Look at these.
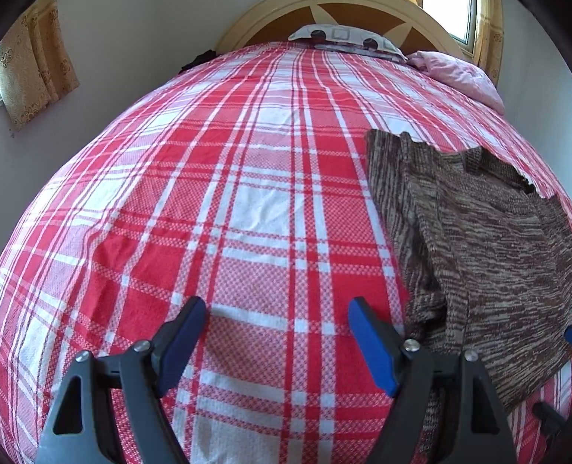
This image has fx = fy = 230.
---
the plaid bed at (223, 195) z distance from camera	0.171 metres
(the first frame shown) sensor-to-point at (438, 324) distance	0.098 metres
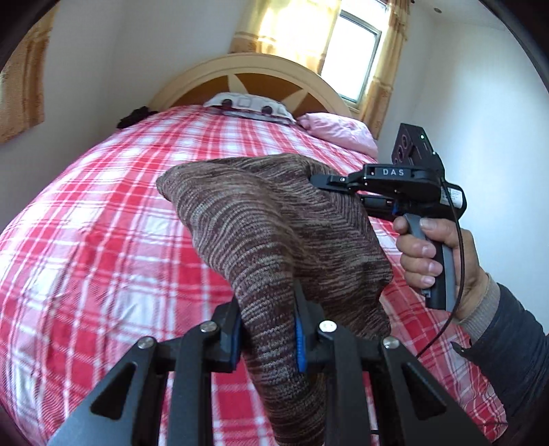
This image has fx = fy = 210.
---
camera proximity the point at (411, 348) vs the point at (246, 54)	the point at (411, 348)
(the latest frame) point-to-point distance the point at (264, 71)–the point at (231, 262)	1.798 metres
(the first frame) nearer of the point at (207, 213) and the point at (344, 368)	the point at (344, 368)
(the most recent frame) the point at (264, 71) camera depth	1.321 metres
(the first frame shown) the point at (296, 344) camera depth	0.105 metres
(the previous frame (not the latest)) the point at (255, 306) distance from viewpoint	0.117 metres
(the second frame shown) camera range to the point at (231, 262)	0.107 metres
